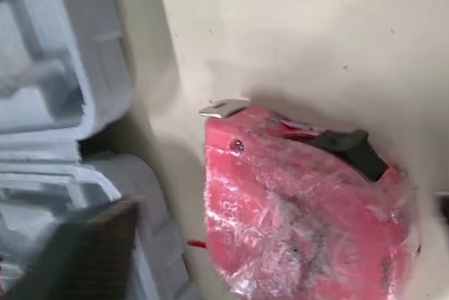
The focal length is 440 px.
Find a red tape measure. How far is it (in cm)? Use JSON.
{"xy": [310, 241], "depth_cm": 10.2}
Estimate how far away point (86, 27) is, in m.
0.126
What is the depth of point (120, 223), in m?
0.088
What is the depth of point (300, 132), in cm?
10.9
